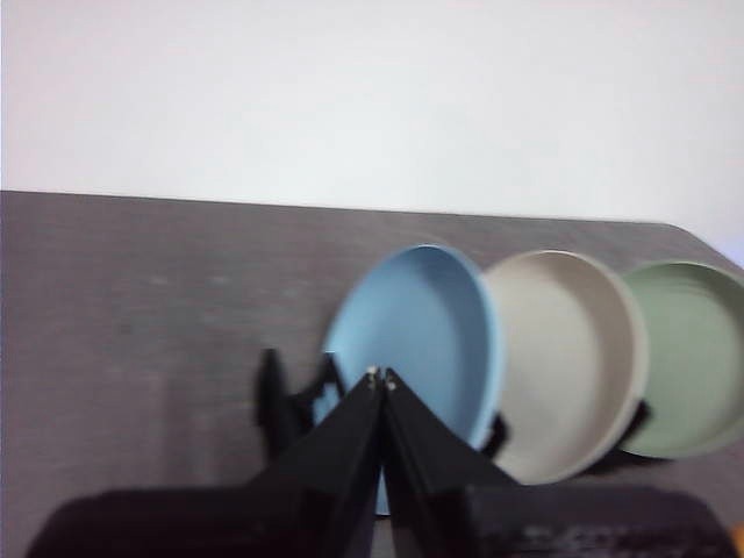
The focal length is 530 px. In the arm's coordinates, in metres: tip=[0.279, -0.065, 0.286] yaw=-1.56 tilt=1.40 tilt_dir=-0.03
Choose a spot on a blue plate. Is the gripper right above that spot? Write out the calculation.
Blue plate: pixel (430, 337)
Spot straight below the gripper: below the picture
Offset right in the picture ≈ 0.076 m
Offset up in the picture ≈ 0.238 m
Picture right, in the arm's axes = (cos(yaw), sin(yaw)) = (cos(-1.56), sin(-1.56)) = (0.011, -1.000)
Picture up, in the arm's axes = (-sin(yaw), cos(yaw)) = (1.000, 0.011)
Move = offset right · picture right + offset up · picture up = 0.076 · (0.011, -1.000) + 0.238 · (1.000, 0.011) = (0.239, -0.073) m
Goal = tip + move = (0.279, -0.065) + (0.239, -0.073) = (0.518, -0.138) m
Distance to move = √(0.239² + (-0.073)²) = 0.250 m
Lined up (within 0.02 m)? 0.250 ≥ 0.02, so no
